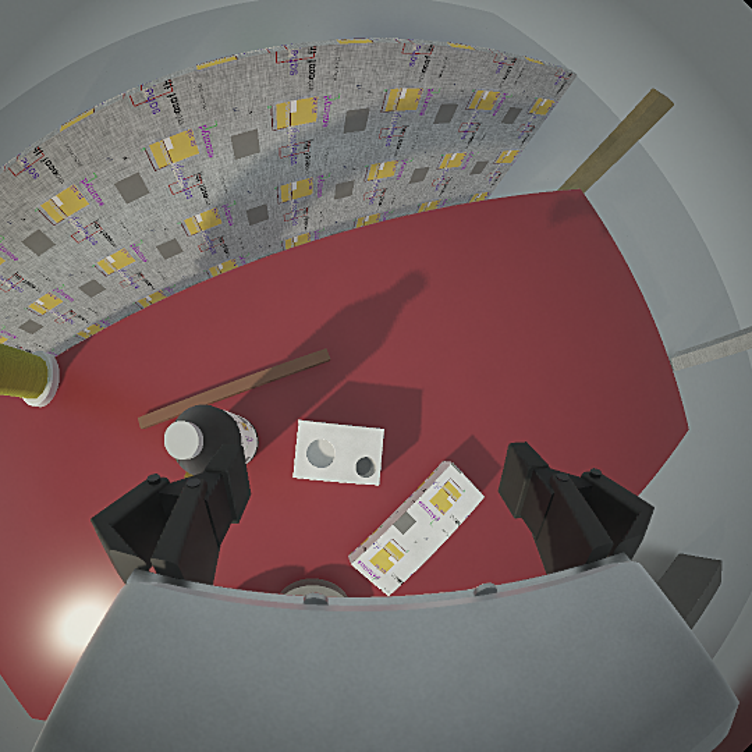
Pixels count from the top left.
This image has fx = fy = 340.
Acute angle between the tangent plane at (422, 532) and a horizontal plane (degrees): 0
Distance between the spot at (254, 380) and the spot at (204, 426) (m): 0.17
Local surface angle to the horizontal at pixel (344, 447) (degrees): 0
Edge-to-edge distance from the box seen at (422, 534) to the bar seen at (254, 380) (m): 0.21
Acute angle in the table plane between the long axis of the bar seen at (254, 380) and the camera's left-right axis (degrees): 22
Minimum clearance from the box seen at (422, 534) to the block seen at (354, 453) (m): 0.05
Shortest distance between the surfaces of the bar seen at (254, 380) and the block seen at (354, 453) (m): 0.06
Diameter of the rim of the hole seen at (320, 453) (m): 0.03
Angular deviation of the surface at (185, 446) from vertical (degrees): 89
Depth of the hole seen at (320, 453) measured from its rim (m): 0.01
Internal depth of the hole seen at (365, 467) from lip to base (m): 0.03
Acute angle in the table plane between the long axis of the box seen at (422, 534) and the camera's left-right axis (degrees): 45
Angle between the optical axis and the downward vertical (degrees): 16
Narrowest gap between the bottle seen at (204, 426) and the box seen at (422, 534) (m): 0.18
